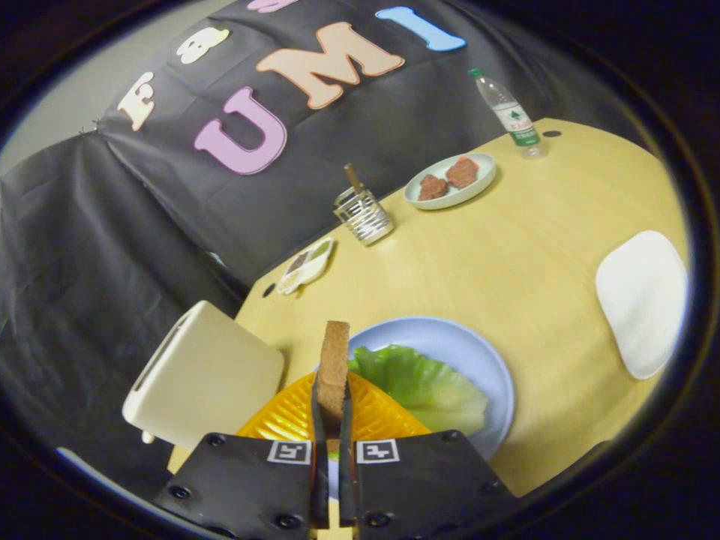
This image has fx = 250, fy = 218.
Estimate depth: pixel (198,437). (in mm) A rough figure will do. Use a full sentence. From where the picture was taken, pixel (198,437) is about 151 millimetres away.
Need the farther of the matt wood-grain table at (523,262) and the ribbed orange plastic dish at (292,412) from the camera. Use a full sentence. Depth comparison of the matt wood-grain table at (523,262) and the ribbed orange plastic dish at (292,412): the farther is the matt wood-grain table.
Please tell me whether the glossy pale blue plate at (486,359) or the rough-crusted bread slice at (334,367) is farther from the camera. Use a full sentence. Of the glossy pale blue plate at (486,359) and the rough-crusted bread slice at (334,367), the one farther from the camera is the glossy pale blue plate.
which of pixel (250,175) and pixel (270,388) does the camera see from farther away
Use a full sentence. For pixel (250,175) versus pixel (270,388), the deeper object is pixel (250,175).
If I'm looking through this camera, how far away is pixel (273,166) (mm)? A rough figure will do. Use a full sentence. The camera's distance to pixel (273,166) comes out to 724 millimetres.
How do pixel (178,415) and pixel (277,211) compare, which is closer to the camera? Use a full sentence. Of pixel (178,415) and pixel (277,211), the shallower in depth is pixel (178,415).
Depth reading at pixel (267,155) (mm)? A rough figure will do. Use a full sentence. In this image, the depth of pixel (267,155) is roughly 702 millimetres.
